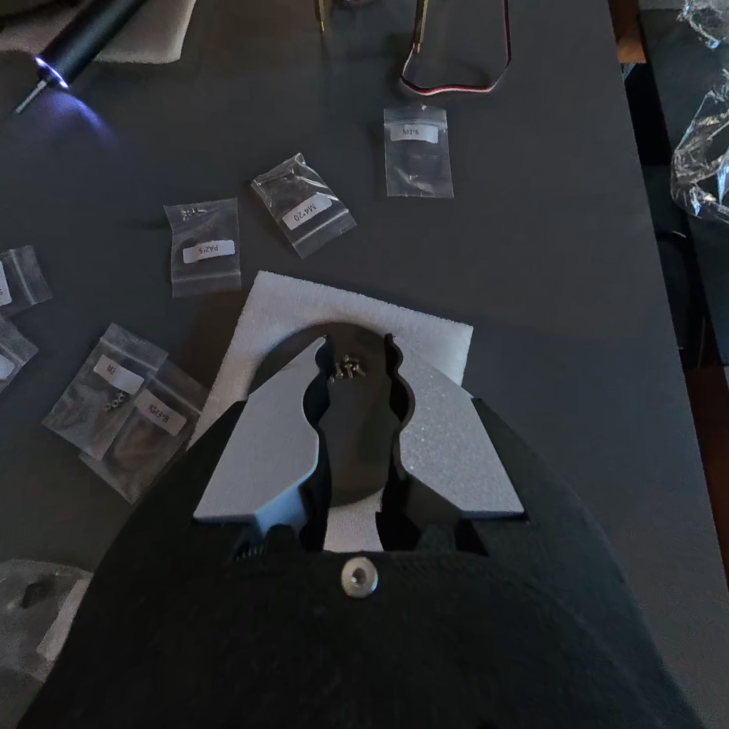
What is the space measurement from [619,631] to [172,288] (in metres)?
0.21

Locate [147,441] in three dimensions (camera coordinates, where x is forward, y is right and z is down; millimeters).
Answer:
(156, -111, 39)

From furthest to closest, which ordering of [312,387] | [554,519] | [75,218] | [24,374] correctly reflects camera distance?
[75,218] > [24,374] > [312,387] > [554,519]

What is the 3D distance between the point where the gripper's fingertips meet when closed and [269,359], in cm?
4.7

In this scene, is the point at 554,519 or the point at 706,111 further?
the point at 706,111

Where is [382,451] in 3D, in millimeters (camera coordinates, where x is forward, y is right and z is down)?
(154, 9, 44)

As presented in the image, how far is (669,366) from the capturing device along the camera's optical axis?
0.527 feet

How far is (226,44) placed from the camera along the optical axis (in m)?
0.22

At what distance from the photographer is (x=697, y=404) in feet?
0.54

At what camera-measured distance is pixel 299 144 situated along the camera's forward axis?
0.647 ft

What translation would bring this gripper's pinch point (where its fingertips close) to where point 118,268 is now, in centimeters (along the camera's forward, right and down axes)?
(2.6, -14.2, -4.3)

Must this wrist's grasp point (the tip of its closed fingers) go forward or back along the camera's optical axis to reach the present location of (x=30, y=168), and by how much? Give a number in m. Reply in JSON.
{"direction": "forward", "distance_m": 0.042}

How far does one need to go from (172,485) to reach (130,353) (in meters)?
0.13

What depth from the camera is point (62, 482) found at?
0.501 ft

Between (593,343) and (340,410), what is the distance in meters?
0.14

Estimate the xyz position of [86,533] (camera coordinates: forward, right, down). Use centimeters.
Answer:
(14.7, -13.4, 8.1)

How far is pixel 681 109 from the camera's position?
194 mm

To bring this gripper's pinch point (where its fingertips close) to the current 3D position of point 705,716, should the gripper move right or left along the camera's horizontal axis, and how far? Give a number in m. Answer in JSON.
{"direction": "right", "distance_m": 0.144}

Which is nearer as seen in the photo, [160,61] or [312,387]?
[312,387]

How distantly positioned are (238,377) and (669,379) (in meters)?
0.22

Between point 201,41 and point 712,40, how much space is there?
1.143ft

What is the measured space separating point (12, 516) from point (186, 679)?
0.19 metres

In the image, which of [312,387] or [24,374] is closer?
[312,387]

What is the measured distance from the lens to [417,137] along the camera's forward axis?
0.19 meters

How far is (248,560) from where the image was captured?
0.172 feet

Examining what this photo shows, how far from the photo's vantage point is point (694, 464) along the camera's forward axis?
0.15m

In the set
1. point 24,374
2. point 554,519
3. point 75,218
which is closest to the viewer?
point 554,519
